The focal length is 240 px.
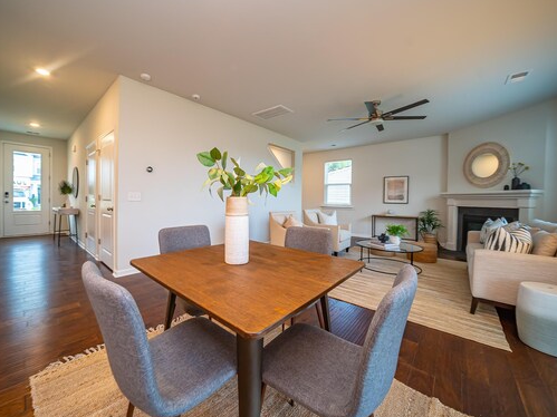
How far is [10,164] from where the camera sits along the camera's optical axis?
524 centimetres

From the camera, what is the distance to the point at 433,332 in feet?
6.73

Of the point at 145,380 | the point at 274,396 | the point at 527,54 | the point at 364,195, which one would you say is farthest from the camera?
the point at 364,195

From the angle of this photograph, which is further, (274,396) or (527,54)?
(527,54)

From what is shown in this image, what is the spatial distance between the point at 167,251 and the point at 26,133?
22.9 ft

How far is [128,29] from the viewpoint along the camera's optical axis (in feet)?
7.02

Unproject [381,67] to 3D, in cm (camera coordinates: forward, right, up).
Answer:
(297, 115, 163)

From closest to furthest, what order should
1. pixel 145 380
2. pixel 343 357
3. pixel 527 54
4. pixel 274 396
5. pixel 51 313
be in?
pixel 145 380 → pixel 343 357 → pixel 274 396 → pixel 51 313 → pixel 527 54

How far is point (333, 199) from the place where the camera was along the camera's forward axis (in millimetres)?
7435

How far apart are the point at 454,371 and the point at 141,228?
3442 millimetres

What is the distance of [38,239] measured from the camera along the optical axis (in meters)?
5.18

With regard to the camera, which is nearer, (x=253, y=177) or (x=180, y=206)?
(x=253, y=177)

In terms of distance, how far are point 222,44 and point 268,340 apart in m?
2.76

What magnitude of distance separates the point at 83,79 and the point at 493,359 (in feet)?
16.6

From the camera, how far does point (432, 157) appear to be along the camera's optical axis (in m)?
6.03

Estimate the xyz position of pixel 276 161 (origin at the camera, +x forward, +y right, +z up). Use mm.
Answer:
(5579, -117, 1082)

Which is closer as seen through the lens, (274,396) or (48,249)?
(274,396)

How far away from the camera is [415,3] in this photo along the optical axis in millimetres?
2066

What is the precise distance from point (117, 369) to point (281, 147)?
5.45 meters

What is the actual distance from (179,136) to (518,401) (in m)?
4.13

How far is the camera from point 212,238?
4.08 meters

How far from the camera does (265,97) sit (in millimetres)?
3675

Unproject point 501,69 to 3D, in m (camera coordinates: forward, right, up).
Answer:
(3.14, 2.57, 1.62)
